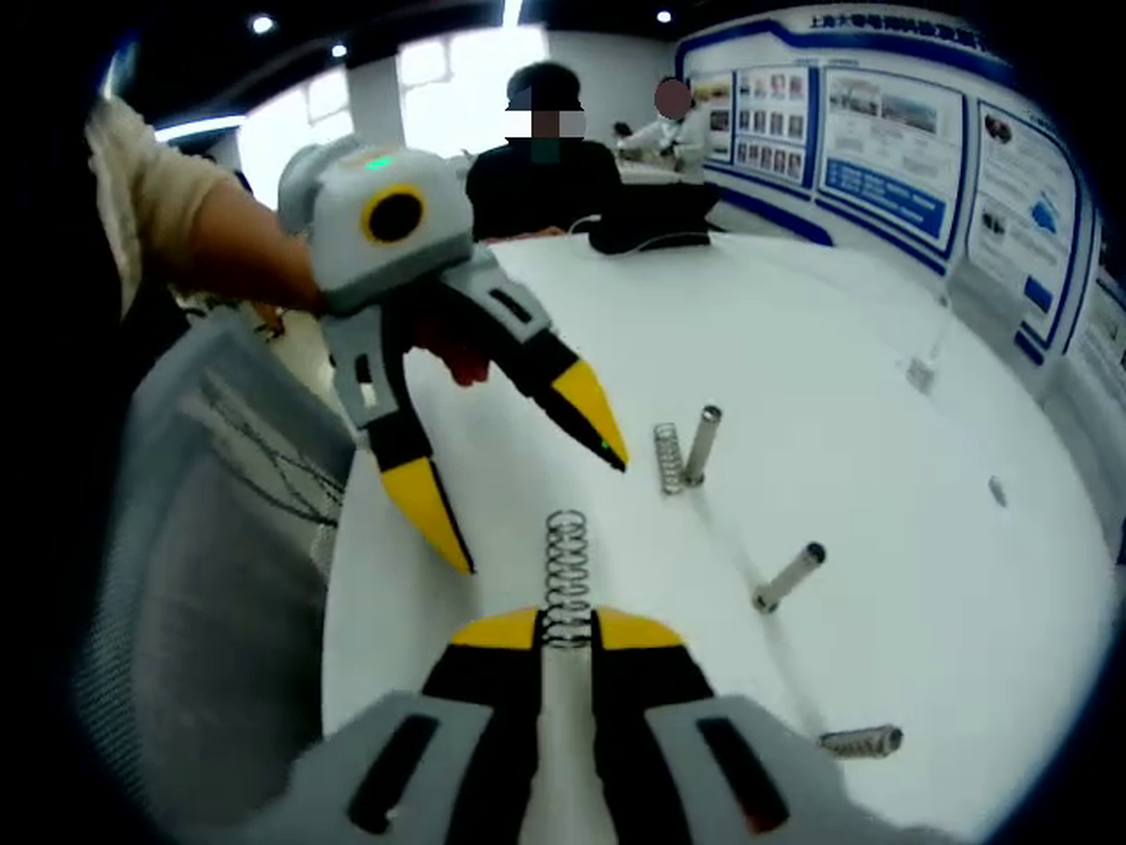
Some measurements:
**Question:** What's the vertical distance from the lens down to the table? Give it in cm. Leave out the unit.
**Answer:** 18.8

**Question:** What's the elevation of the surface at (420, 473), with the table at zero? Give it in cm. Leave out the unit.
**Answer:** 8.7

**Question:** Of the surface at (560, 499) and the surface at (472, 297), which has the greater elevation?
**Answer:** surface at (472, 297)

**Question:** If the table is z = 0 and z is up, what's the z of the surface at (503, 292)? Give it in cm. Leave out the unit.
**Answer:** 11.8

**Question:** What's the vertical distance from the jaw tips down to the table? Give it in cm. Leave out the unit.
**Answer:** 5.5

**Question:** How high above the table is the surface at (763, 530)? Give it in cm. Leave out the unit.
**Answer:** 0.0

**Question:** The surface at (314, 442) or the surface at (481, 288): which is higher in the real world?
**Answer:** surface at (481, 288)

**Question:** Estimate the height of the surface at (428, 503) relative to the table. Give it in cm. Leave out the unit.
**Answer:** 8.1

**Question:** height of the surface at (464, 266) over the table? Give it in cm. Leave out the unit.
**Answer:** 13.0

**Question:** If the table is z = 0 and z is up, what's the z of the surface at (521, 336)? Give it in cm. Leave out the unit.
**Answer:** 10.7

